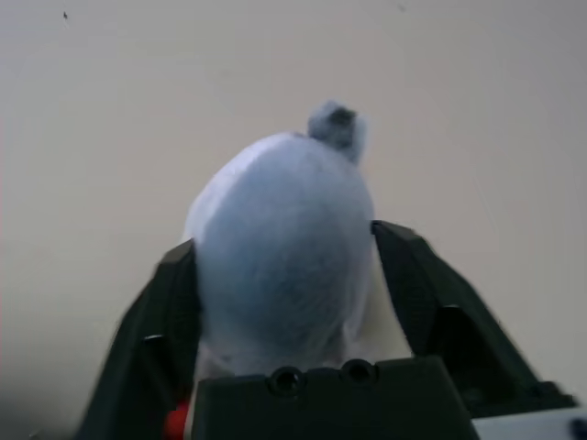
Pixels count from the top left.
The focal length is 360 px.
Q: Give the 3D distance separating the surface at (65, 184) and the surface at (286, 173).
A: About 4.1 inches apart.
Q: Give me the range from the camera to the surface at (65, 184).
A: Close to 6.3 inches.
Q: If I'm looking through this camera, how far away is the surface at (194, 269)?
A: I'd say 4.7 inches.
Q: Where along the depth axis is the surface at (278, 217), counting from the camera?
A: 4.7 inches or so.
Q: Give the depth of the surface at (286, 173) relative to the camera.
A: Maybe 4.9 inches.
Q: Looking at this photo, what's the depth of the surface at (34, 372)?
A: 5.5 inches from the camera.
